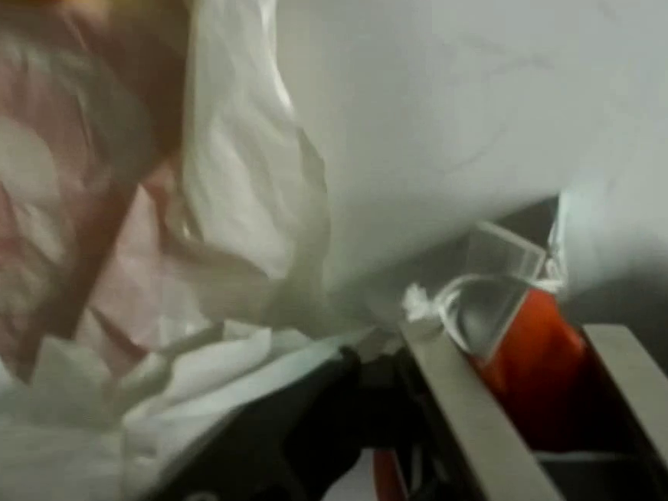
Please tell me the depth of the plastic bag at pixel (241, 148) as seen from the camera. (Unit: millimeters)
Roughly 180 millimeters.
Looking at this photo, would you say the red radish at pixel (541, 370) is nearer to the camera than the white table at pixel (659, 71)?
Yes.
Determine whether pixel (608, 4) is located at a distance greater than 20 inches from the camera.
No.
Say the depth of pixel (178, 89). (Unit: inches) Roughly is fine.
Roughly 8 inches.
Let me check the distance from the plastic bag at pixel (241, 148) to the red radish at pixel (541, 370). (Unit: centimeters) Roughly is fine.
Roughly 11 centimeters.
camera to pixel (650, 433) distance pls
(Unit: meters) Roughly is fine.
Roughly 0.09 meters.
